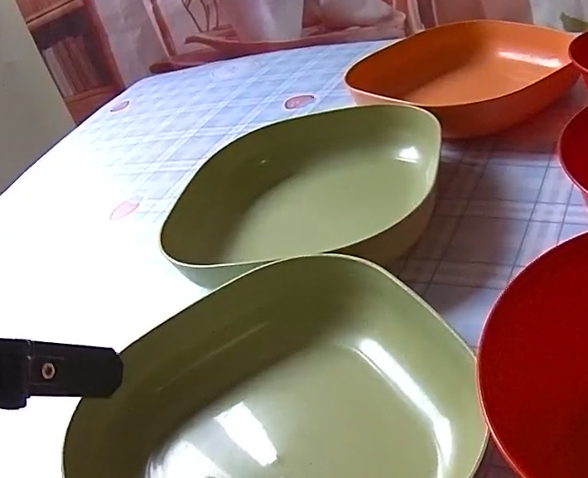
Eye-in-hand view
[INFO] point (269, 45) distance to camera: 78 cm
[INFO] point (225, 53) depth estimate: 84 cm
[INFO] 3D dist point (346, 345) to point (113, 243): 25 cm
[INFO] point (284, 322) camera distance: 23 cm
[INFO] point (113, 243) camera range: 43 cm
